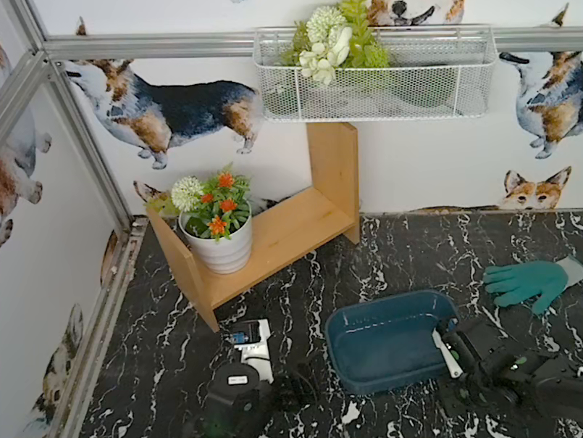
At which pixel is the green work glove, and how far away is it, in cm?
(544, 283), 110.1 cm
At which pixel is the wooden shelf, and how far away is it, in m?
(292, 225), 1.162 m
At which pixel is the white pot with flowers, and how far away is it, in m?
(214, 212), 0.944 m
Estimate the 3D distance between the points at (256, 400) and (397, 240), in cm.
60.5
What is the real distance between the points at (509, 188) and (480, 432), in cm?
58.1
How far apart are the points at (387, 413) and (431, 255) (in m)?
0.379
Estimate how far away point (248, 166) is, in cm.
116.9
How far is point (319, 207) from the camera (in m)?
1.172
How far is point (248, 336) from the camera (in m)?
0.754
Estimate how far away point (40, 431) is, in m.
0.947
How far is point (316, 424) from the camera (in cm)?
92.5
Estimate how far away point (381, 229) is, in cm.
122.3
